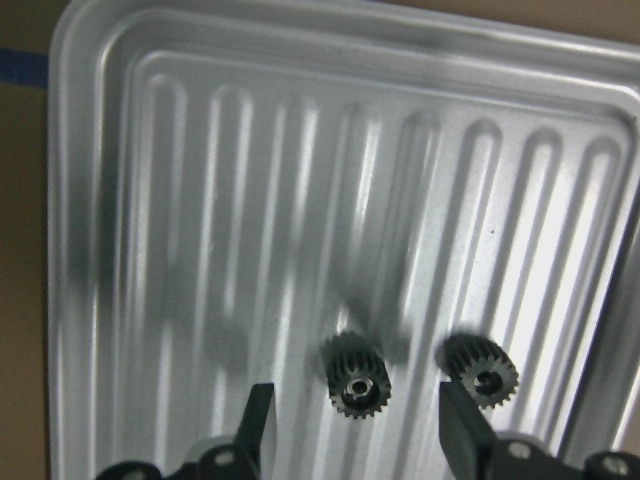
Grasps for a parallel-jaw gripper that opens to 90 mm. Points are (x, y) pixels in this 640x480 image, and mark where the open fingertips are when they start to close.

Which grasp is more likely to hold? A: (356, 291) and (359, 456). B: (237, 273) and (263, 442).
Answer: A

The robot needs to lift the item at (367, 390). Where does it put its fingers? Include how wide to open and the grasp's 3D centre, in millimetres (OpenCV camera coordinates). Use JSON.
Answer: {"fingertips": [[298, 380], [418, 374]], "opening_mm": 43, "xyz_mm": [13, 49, 167]}

